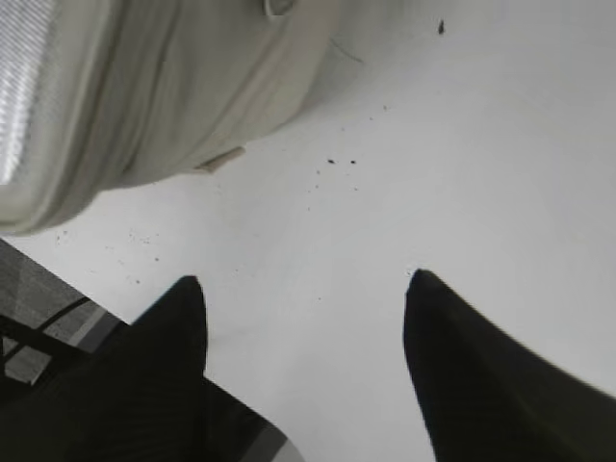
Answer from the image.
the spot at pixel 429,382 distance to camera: 102 mm
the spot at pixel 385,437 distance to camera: 286 mm
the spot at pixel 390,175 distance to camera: 237 mm
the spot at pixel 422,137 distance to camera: 225 mm
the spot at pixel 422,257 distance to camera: 244 mm
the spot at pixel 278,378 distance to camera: 304 mm
